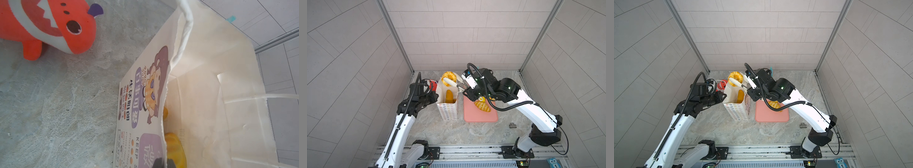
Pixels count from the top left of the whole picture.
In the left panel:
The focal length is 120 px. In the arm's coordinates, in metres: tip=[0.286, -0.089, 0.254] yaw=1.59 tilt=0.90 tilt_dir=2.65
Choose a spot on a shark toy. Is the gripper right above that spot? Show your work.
Shark toy: at (43, 15)
Spot straight below the gripper: (145, 154)
Gap right in the picture ≈ -0.137 m
Gap up in the picture ≈ 0.194 m
Picture right, in the arm's axes = (cos(yaw), sin(yaw)) = (cos(1.59), sin(1.59)) = (-0.019, 1.000)
Picture up, in the arm's axes = (-sin(yaw), cos(yaw)) = (-1.000, -0.019)
Move = gap right × picture right + gap up × picture up = -0.137 × (-0.019, 1.000) + 0.194 × (-1.000, -0.019) = (-0.191, -0.141) m
New position = tip + move = (0.286, -0.089) + (-0.191, -0.141) = (0.095, -0.230) m
Distance to move = √((-0.191)² + (-0.141)²) = 0.237 m
Lined up (within 0.02 m)? 0.237 ≥ 0.02, so no
